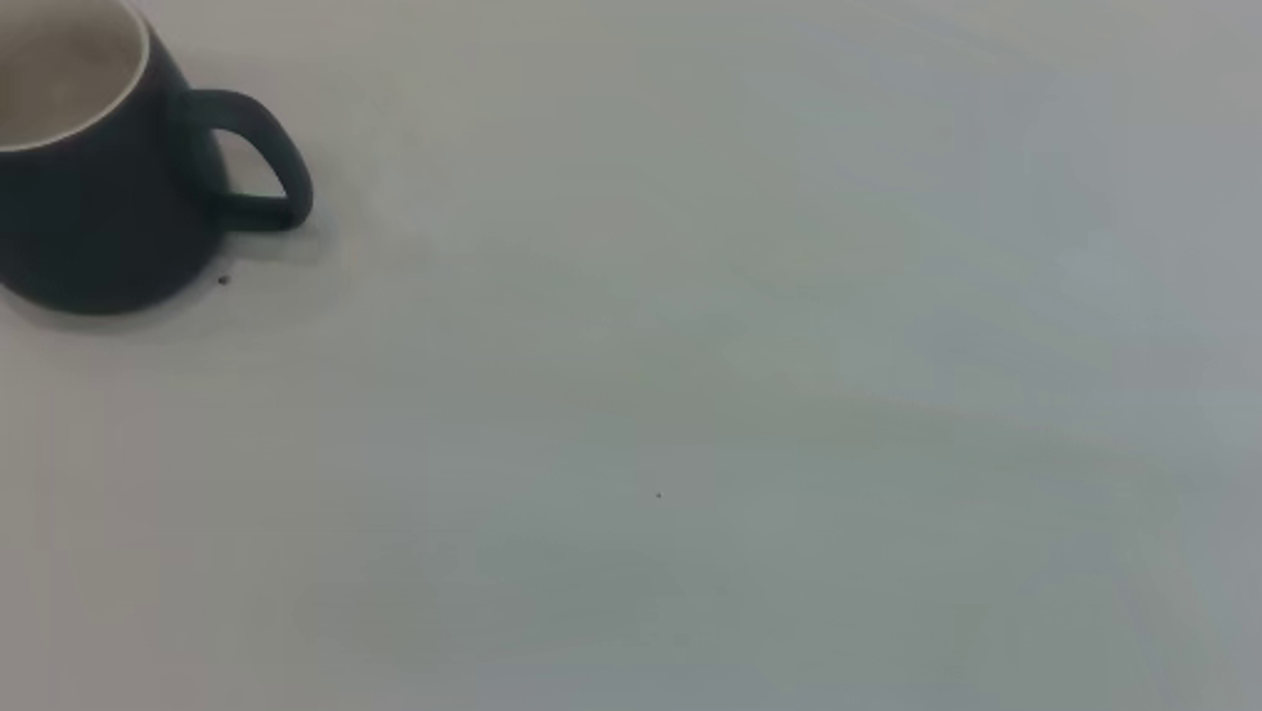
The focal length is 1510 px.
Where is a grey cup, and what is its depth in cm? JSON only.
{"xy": [98, 160], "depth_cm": 49.9}
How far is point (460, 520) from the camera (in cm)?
52.5
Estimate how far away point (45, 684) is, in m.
0.493
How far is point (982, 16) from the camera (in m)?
0.649
